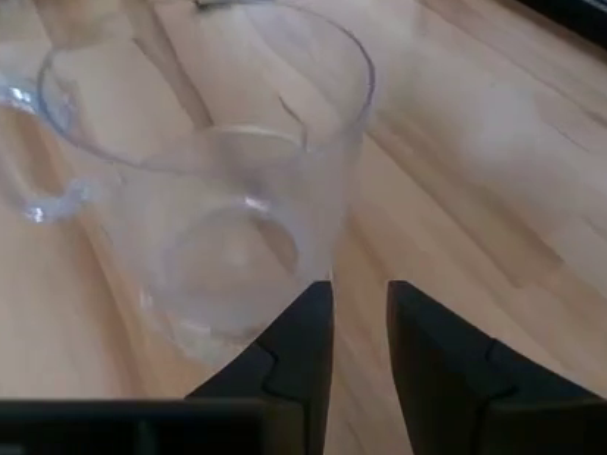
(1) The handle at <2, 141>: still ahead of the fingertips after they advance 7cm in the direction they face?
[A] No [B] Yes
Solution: B
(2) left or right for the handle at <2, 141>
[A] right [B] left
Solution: B
